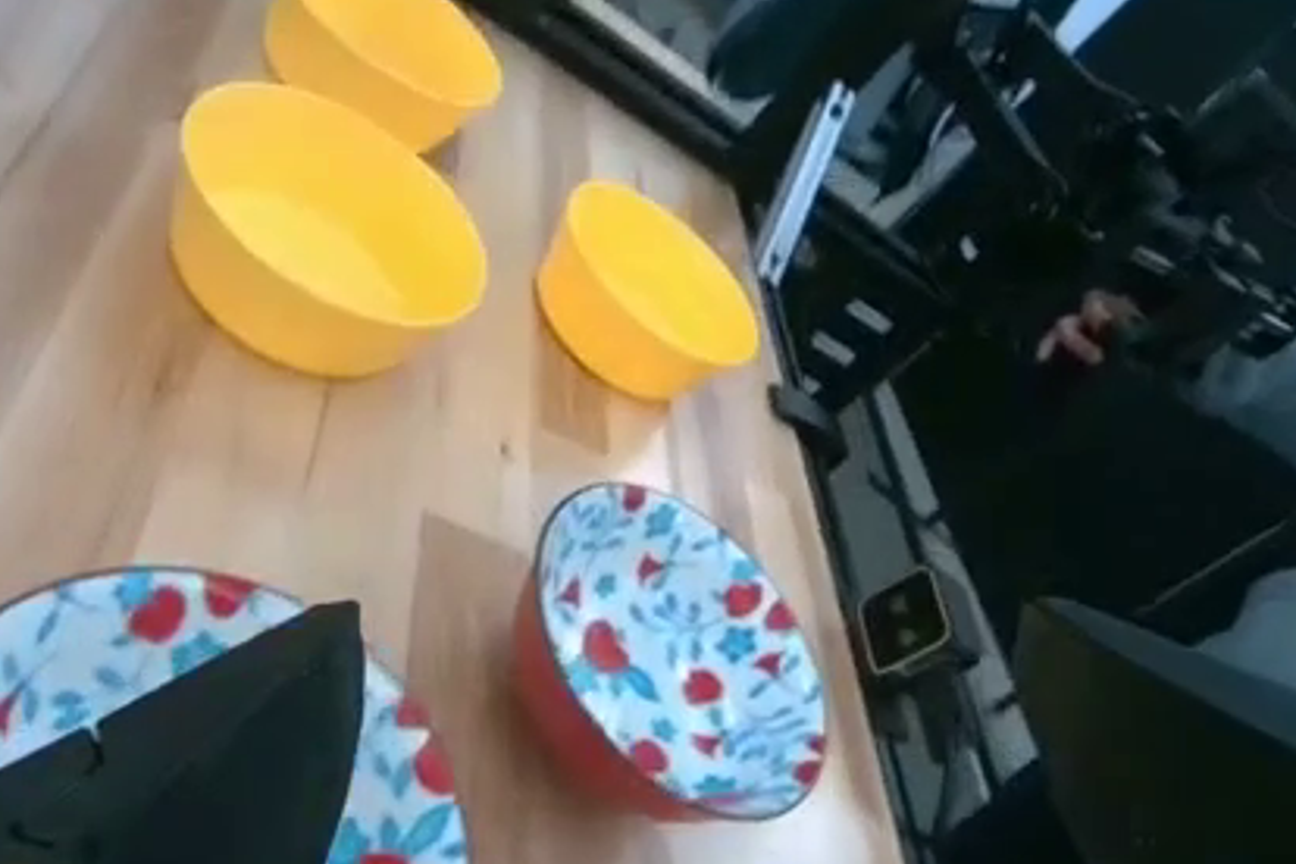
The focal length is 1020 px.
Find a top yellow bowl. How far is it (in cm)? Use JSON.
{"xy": [671, 277], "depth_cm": 54.9}
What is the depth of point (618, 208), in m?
0.527
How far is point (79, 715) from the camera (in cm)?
22.9
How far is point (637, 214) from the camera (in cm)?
53.5
